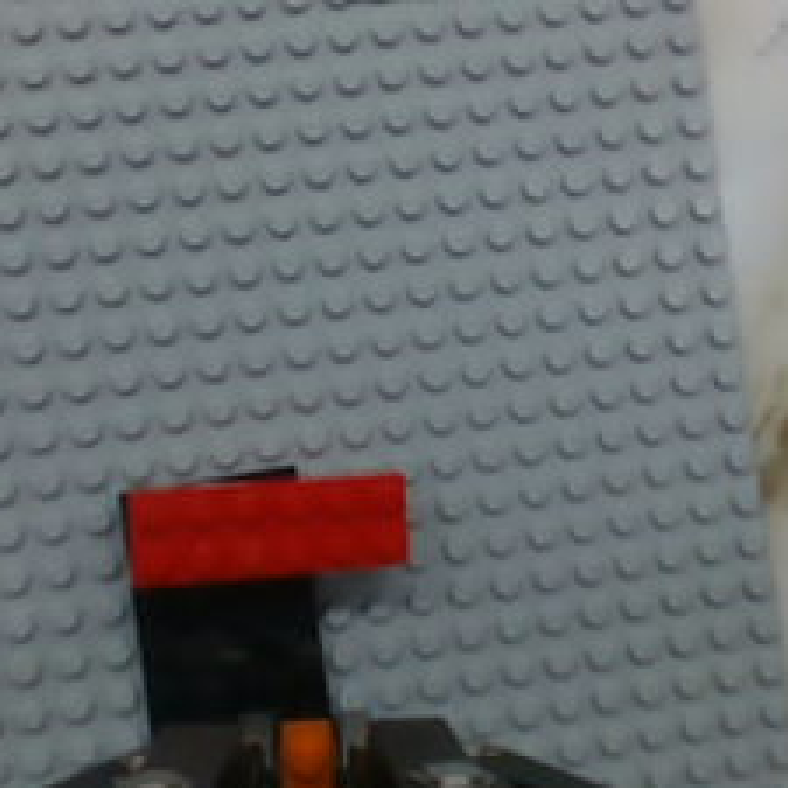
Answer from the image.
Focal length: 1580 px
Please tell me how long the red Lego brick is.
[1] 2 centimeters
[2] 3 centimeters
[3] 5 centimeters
[3]
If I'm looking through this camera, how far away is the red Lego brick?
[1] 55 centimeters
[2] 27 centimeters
[2]
